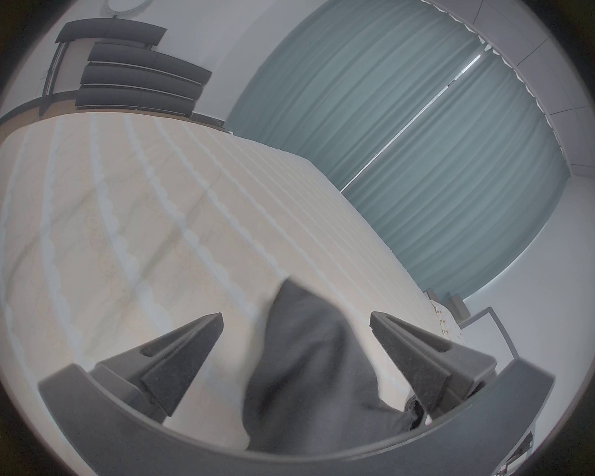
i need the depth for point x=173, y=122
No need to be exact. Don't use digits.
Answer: Twenty-nine centimetres.
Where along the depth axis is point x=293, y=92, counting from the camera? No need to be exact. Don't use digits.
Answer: One hundred twenty-four centimetres.
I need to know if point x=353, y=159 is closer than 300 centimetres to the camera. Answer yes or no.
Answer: Yes.
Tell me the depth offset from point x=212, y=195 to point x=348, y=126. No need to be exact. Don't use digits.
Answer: Ninety-three centimetres.
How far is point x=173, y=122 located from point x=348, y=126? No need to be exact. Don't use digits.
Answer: One hundred thirty-four centimetres.
